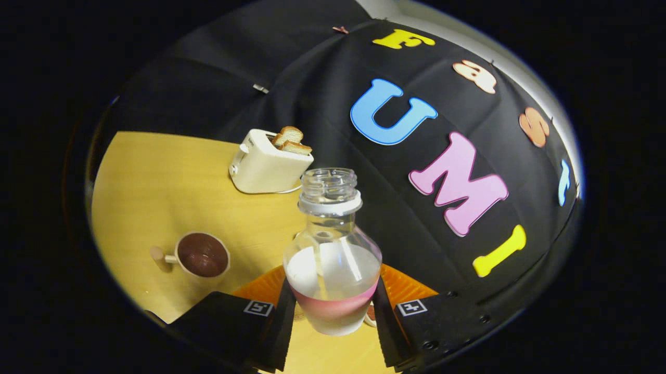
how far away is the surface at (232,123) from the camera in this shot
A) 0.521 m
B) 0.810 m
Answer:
B
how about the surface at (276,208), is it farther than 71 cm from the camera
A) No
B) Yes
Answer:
A
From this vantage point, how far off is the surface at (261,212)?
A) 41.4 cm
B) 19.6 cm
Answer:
A
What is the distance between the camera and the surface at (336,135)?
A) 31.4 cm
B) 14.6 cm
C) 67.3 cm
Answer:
C
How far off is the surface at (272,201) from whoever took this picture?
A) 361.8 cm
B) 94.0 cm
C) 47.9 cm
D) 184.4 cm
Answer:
C
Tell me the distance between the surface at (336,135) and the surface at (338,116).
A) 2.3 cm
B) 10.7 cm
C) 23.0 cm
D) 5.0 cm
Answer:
B
